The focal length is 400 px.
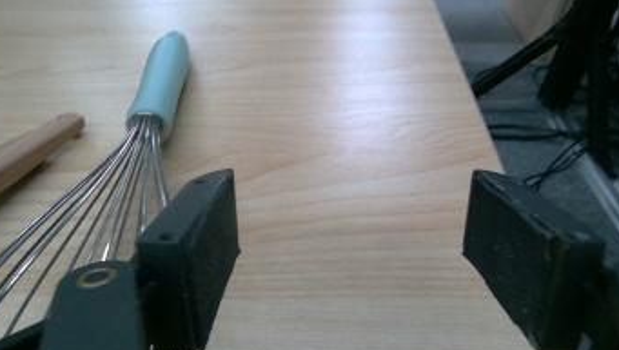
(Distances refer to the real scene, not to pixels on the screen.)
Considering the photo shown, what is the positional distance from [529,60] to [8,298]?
1.402m

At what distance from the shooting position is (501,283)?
84 millimetres

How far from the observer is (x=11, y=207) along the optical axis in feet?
0.640

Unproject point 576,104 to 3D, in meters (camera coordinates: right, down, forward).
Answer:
(0.923, -0.246, 1.318)

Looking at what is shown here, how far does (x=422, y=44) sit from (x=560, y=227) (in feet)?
0.830

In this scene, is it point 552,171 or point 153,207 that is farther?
point 552,171

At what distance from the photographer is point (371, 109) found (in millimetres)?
238

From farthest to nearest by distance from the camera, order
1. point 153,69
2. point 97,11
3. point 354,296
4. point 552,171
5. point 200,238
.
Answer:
point 552,171 > point 97,11 > point 153,69 > point 354,296 > point 200,238

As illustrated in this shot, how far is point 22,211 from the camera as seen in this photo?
0.632ft

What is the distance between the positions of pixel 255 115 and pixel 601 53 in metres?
1.165

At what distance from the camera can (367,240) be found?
0.552 ft

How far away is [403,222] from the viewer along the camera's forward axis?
0.572 ft

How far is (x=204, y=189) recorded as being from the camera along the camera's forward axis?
90 millimetres

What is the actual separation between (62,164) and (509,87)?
1.527m

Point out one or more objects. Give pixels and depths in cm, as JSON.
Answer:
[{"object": "whisk", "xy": [162, 86], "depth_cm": 22.1}, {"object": "strainer handle", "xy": [9, 160], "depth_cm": 19.4}]

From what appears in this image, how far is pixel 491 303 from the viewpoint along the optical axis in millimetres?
144

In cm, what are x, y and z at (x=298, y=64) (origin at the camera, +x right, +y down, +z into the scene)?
(-0.7, -7.8, 28.3)

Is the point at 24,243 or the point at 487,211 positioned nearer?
the point at 487,211
